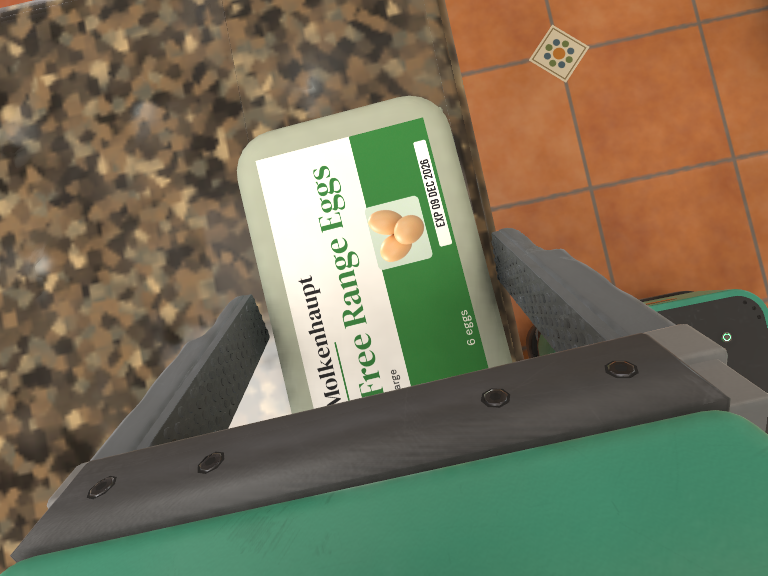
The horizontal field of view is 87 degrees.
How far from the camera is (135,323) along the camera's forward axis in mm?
238

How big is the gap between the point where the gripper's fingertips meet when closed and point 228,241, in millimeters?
107

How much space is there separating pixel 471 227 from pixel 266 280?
0.088 m

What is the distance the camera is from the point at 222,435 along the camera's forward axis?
0.251 feet

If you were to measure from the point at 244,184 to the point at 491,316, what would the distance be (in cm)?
11.6

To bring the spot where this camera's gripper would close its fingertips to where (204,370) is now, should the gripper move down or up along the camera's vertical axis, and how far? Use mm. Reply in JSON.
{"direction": "down", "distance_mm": 27}

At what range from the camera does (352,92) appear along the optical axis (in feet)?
0.787

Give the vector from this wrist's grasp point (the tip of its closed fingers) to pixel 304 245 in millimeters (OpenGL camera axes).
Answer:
(-29, 17, 20)

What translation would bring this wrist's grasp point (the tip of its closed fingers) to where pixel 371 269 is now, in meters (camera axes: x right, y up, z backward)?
(-0.001, 0.007, 0.022)

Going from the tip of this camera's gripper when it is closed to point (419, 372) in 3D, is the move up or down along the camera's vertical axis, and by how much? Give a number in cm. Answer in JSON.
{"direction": "down", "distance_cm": 3.4}

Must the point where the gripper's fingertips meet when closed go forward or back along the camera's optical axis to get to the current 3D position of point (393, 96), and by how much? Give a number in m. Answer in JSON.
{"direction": "forward", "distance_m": 0.053}

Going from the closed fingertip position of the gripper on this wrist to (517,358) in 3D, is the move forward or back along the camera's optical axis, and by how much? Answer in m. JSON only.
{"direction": "forward", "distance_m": 0.047}

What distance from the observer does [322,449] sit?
66mm

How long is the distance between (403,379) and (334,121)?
0.110m

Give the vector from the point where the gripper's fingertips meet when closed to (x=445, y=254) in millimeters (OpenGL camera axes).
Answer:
(29, 13, 23)

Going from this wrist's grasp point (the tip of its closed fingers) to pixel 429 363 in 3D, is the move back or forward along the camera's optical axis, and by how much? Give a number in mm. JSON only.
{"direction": "back", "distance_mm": 25}

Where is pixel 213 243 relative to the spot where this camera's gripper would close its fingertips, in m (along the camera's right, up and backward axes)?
(-0.097, 0.026, -0.053)

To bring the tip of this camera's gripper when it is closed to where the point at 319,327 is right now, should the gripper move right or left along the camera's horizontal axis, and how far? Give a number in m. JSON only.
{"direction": "left", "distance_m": 0.022}

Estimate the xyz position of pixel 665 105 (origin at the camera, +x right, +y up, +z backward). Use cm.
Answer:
(79.8, 51.7, -114.0)

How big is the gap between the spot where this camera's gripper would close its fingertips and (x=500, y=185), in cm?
105.9
